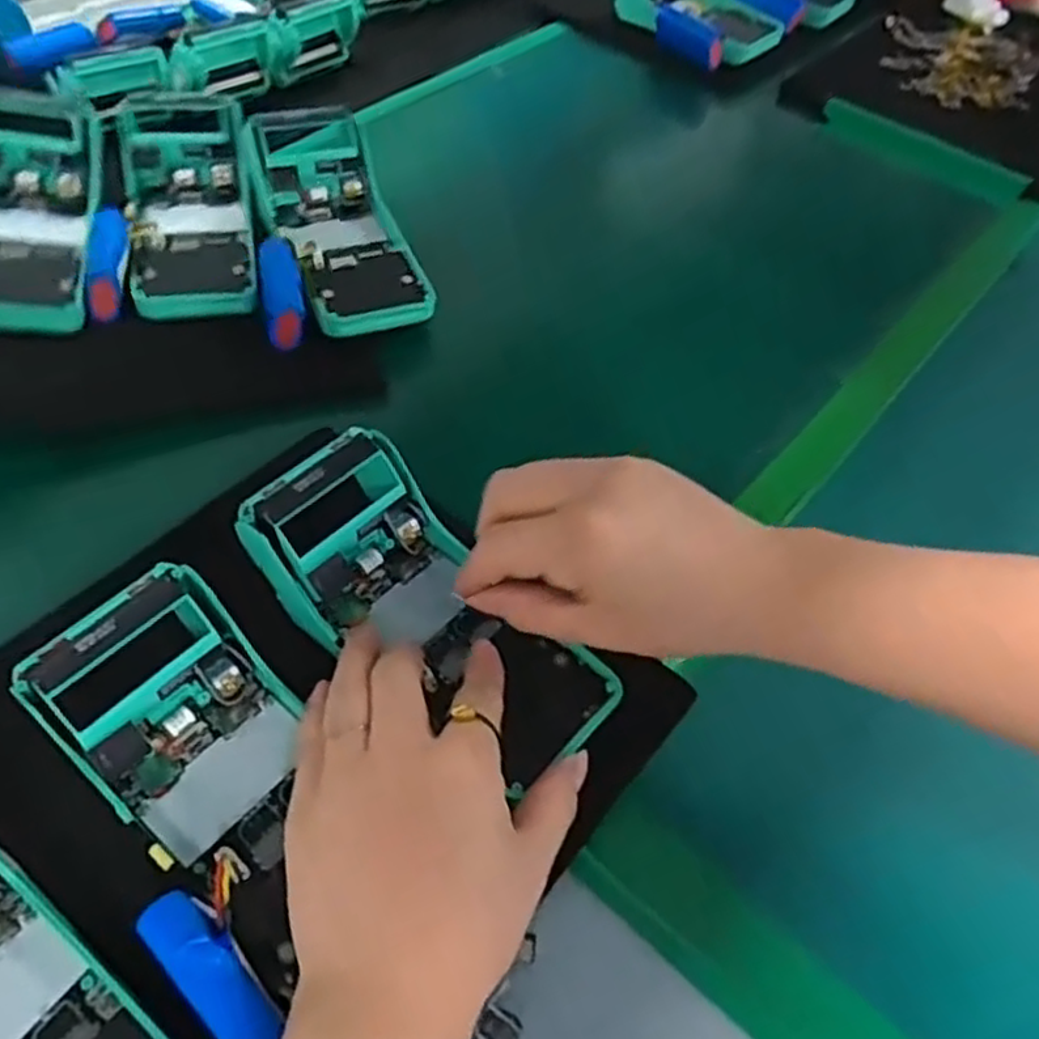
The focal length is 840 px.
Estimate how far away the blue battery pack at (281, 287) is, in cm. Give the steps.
Endpoints: (273, 236), (290, 351)
Real size ≈ 7.1 cm
Size in the image = √((290 − 273)² + (351 − 236)²) = 116 px
Distance from the camera = focal length × real size ÷ size in the image = 840 × 7.1 ÷ 116 = 51.4 cm
